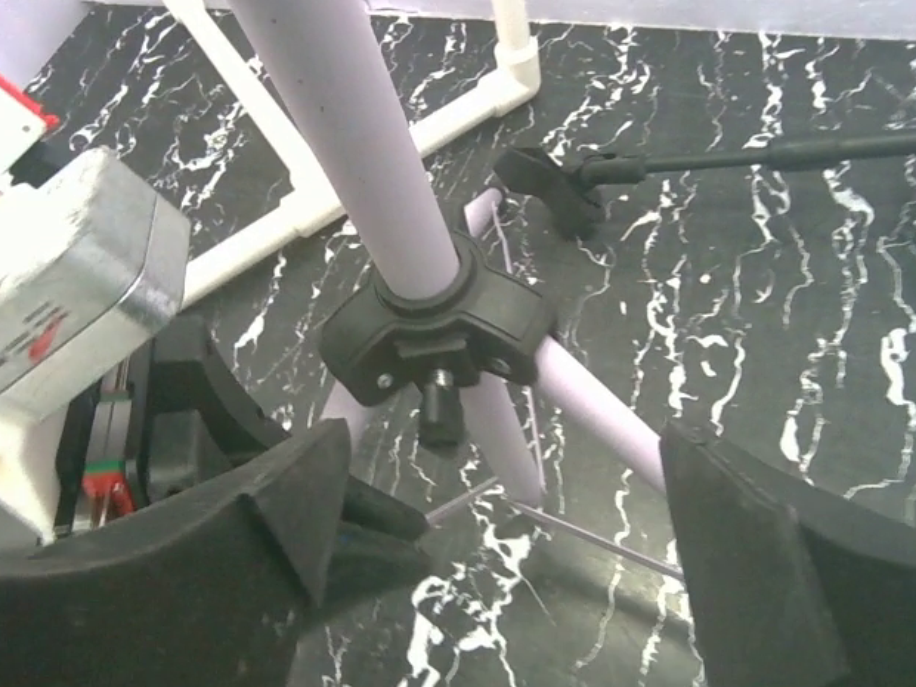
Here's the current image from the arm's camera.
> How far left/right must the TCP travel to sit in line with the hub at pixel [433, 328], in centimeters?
Left 1.1 cm
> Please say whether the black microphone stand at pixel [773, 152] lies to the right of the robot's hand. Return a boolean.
True
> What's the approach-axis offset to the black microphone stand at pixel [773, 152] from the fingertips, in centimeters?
Approx. 27.2 cm
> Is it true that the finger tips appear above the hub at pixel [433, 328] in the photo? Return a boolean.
False
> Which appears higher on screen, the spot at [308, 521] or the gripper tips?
The gripper tips
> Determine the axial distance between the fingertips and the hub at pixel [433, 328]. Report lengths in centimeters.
Approx. 2.2 cm
